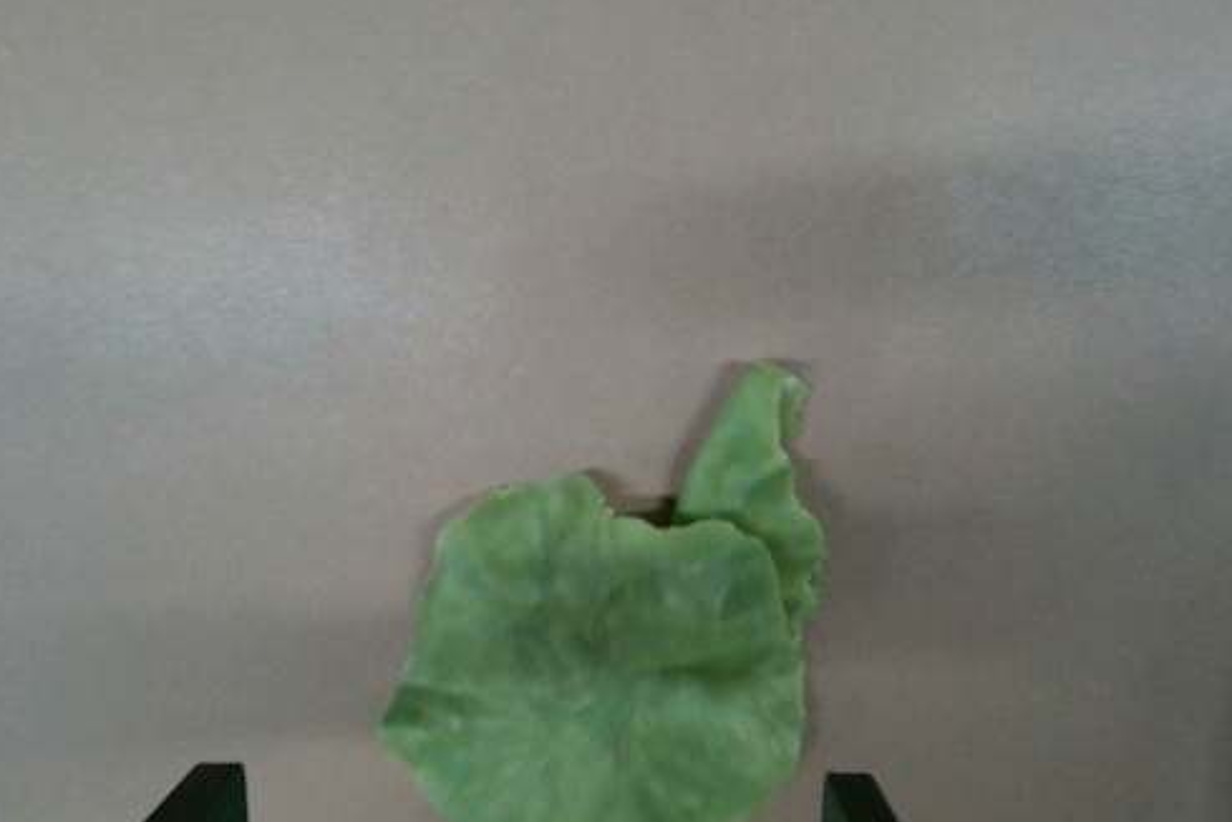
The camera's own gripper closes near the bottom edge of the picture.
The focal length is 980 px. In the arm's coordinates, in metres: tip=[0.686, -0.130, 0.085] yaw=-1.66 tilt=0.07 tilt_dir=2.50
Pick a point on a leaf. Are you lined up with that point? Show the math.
Leaf: pixel (598, 704)
Where the gripper would land: (569, 648)
Gap right in the picture ~ 0.007 m
Gap up in the picture ~ -0.015 m
Picture right, in the arm's axes = (cos(yaw), sin(yaw)) = (cos(-1.66), sin(-1.66)) = (-0.089, -0.996)
Picture up, in the arm's axes = (-sin(yaw), cos(yaw)) = (0.996, -0.089)
Move = gap right * picture right + gap up * picture up = 0.007 * (-0.089, -0.996) + (-0.015) * (0.996, -0.089) = (-0.016, -0.006) m
Goal = tip + move = (0.686, -0.130) + (-0.016, -0.006) = (0.670, -0.136) m
Length of the move = sqrt((-0.016)**2 + (-0.006)**2) = 0.017 m
Lined up (within 0.02 m)? 0.017 < 0.02, so yes
